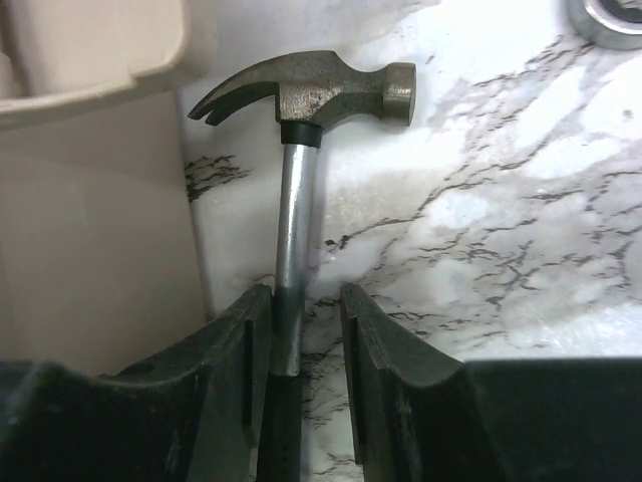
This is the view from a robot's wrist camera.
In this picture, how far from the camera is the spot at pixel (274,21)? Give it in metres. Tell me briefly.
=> The camera sees the spot at pixel (274,21) at a depth of 0.151 m.
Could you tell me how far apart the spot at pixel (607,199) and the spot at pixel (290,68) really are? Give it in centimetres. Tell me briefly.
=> distance from the spot at pixel (607,199) to the spot at pixel (290,68) is roughly 11.2 cm
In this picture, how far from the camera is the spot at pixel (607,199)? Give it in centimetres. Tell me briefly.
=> The camera sees the spot at pixel (607,199) at a depth of 12.8 cm.
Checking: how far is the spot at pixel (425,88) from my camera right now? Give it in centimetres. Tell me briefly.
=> The depth of the spot at pixel (425,88) is 13.9 cm.
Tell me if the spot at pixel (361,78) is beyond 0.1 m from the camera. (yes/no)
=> yes
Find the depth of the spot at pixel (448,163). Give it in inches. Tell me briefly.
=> In camera coordinates, the spot at pixel (448,163) has a depth of 5.5 in.
